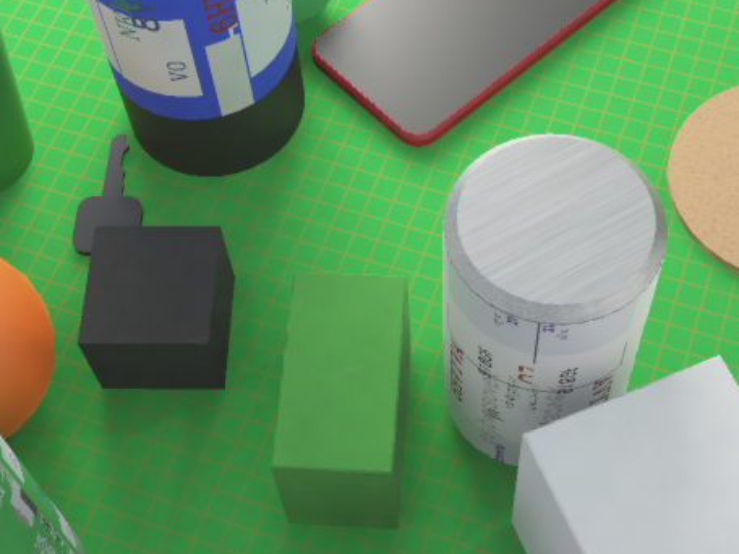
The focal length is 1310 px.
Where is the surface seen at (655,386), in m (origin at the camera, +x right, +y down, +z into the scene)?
(0.087, 0.033, 0.402)

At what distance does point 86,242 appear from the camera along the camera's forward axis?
532 mm

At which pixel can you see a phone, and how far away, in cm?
(483, 10), 57.3 cm

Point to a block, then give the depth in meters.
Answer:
(344,400), 0.433 meters

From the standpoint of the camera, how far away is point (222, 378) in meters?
0.495

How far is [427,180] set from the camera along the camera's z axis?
21.31 inches

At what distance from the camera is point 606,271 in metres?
0.377

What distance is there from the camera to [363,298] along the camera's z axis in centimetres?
45.2

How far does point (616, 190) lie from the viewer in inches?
15.35

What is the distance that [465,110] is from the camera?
0.550 metres

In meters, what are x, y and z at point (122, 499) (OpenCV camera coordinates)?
(-0.091, 0.082, 0.479)

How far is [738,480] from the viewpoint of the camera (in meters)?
0.385
